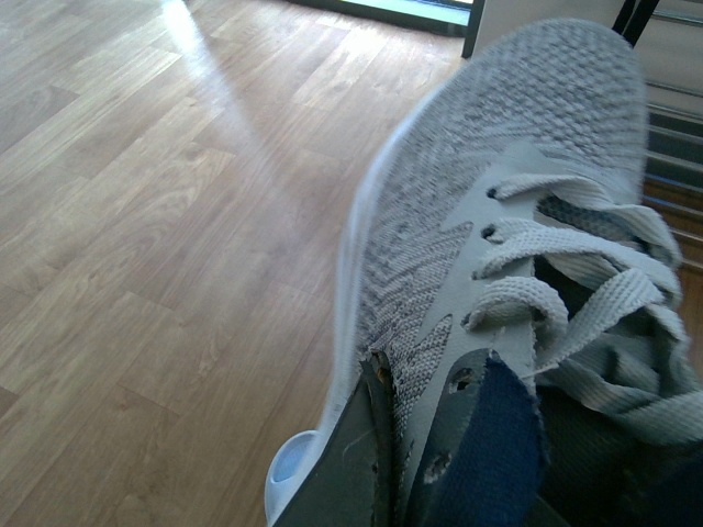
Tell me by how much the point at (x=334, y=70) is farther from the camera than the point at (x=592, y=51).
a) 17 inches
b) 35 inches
b
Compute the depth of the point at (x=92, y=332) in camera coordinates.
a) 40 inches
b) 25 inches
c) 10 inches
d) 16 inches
b
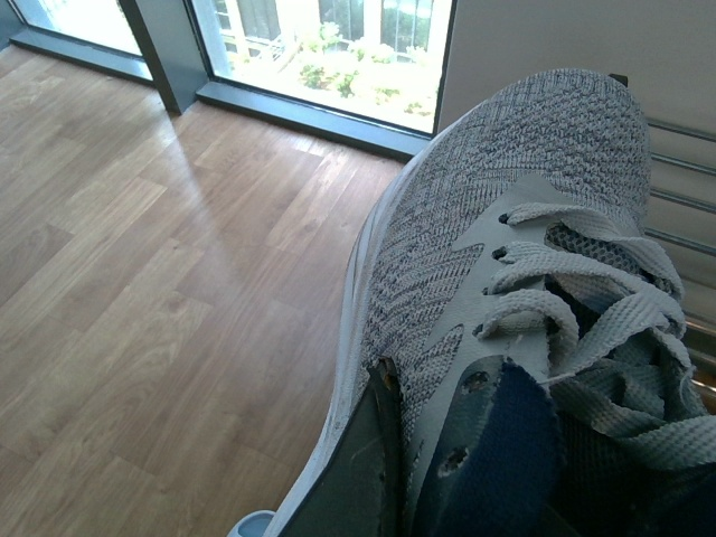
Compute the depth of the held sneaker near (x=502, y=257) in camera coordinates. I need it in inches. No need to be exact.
4 inches
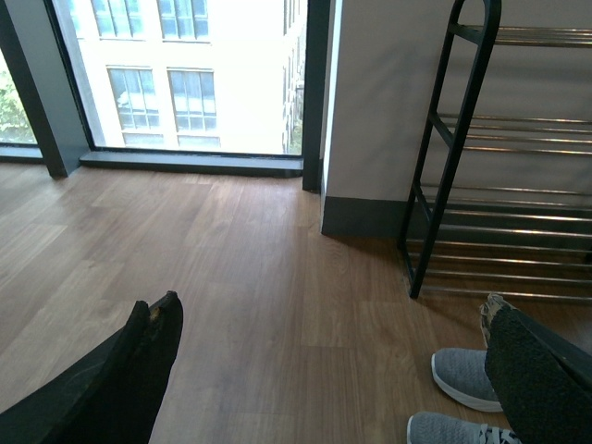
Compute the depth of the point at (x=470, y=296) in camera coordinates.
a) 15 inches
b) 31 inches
b
